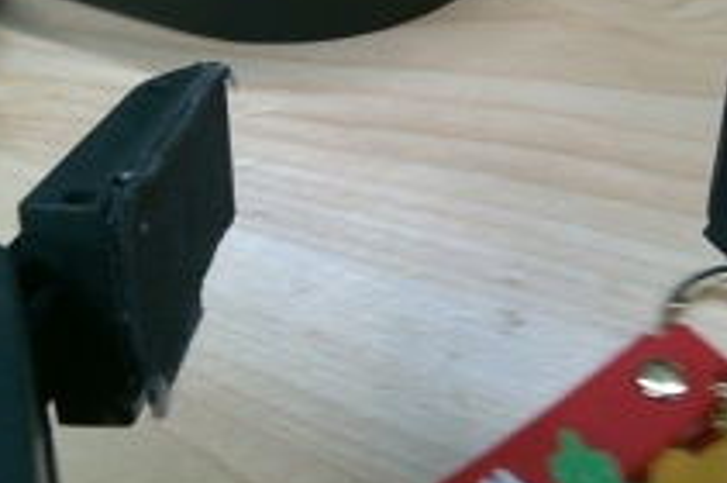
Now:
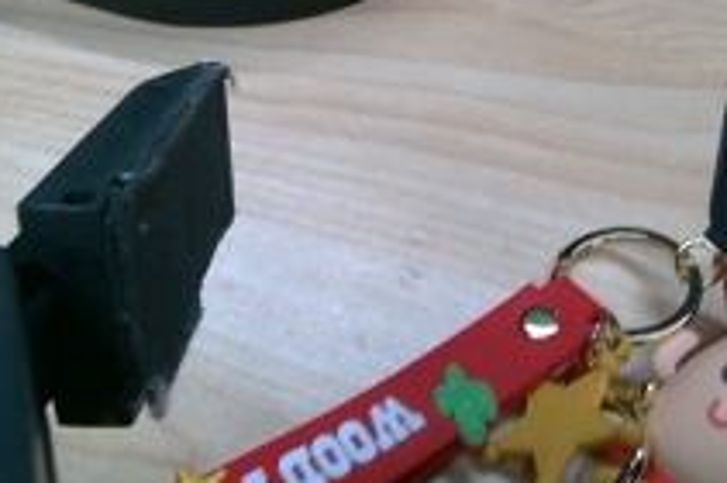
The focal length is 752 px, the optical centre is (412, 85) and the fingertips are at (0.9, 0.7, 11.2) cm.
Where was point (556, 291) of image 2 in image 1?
[675, 342]
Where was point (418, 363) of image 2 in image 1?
[529, 428]
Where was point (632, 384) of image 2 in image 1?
out of view
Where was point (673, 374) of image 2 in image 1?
out of view
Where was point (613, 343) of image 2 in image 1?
out of view
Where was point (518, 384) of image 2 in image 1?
[642, 452]
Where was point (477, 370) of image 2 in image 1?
[595, 436]
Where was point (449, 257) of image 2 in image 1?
[551, 299]
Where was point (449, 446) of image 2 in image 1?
out of view
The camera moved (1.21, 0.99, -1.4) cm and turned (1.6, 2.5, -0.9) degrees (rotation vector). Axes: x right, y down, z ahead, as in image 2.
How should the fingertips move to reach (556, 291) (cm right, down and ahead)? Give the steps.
In image 1: (675, 342)
Lens distortion: small
Corrected for the turn = (675, 342) rotated by (-1.6, -2.5, 0.9) degrees = (637, 366)
Shift in x = 637 - 556 = 81 px
Pixels from centre = 637 - 412 = 225 px
Depth = (focal length * move right - pixels from centre * move ahead) / shift = (752 * 1.21 - 225 * (-1.4)) / 81 = (909.92 - (-315)) / 81 = 1224.92 / 81 = 15.1 cm
Right of the camera = (x - centre x) * depth / focal length = (556 - 412) * 15.1 / 752 = 2.9 cm
Down from the camera = (y - centre y) * depth / focal length = (291 - 85) * 15.1 / 752 = 4.1 cm
Offset = (right, down, depth) - fingertips = (2.9, 4.1, 15.1) - (0.9, 0.7, 11.2) = (2.0, 3.4, 3.9) cm
Would the fingertips close on that exact spot? no
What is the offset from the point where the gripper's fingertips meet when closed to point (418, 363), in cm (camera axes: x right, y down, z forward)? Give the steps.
In image 1: (529, 428)
Lens distortion: small
Corrected for the turn = (529, 428) rotated by (-1.6, -2.5, 0.9) degrees = (491, 453)
Shift in y = 453 - 363 = 90 px
Pixels from centre = 453 - 85 = 368 px
Depth = (focal length * move down - pixels from centre * move ahead) / shift = (752 * 0.99 - 368 * (-1.4)) / 90 = (744.48 - (-515.2)) / 90 = 1259.68 / 90 = 14.0 cm
Right of the camera = (x - centre x) * depth / focal length = (418 - 412) * 14.0 / 752 = 0.1 cm
Down from the camera = (y - centre y) * depth / focal length = (363 - 85) * 14.0 / 752 = 5.2 cm
Offset = (right, down, depth) - fingertips = (0.1, 5.2, 14.0) - (0.9, 0.7, 11.2) = (-0.8, 4.5, 2.8) cm
Would the fingertips close on that exact spot? no
